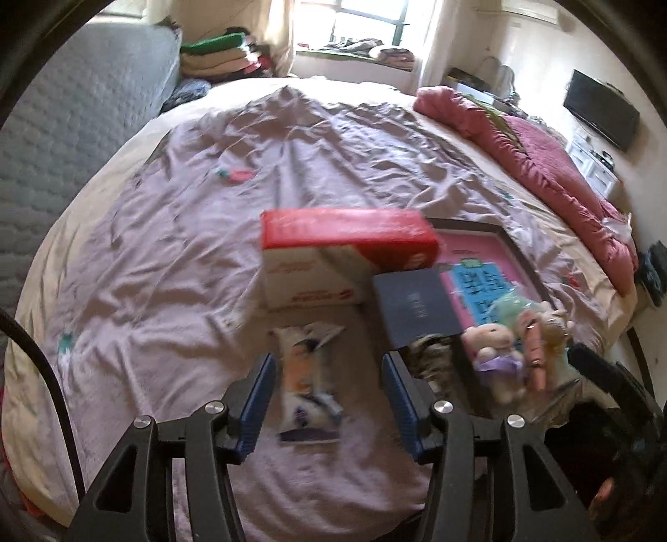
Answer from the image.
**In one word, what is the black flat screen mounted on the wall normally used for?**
Viewing

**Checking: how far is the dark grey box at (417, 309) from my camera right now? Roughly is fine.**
about 0.22 m

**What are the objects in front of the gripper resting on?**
They are resting on a bed covered with a wrinkled mauve sheet.

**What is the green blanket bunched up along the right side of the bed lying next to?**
That blanket is pink, not green.

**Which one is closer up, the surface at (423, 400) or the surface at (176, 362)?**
the surface at (423, 400)

